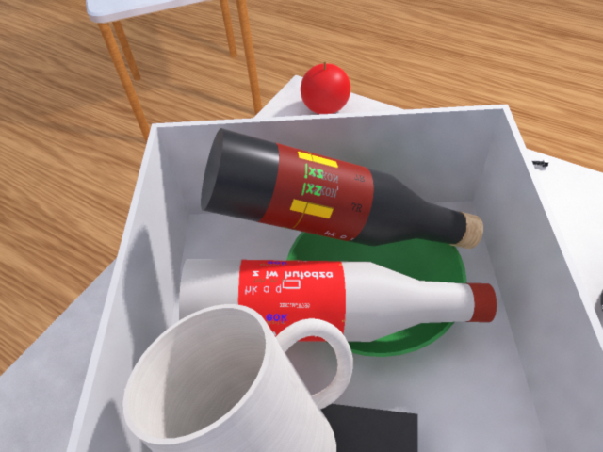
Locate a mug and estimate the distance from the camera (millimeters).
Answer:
[218, 379], 339 millimeters

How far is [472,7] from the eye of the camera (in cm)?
206.5

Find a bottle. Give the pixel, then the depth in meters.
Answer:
(332, 295), 0.347 meters

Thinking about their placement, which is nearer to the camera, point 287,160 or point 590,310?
point 590,310

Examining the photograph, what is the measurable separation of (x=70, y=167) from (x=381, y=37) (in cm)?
125.6

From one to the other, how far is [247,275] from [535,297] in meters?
0.211

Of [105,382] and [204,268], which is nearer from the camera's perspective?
[105,382]

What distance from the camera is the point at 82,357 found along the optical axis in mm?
425

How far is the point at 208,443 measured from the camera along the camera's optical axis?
241 millimetres

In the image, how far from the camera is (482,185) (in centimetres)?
46.9

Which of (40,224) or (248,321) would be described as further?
(40,224)

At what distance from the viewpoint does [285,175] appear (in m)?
0.341

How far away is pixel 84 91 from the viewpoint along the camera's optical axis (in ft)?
6.098

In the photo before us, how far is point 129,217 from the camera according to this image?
1.184 feet

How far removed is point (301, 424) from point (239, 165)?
16.6cm

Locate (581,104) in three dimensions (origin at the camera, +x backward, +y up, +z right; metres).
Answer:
(-1.654, 0.407, 0.935)

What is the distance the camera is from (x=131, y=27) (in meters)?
2.122

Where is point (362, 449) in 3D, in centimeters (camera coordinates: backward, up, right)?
(-34.0, -15.4, 4.2)

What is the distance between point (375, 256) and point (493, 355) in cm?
13.0
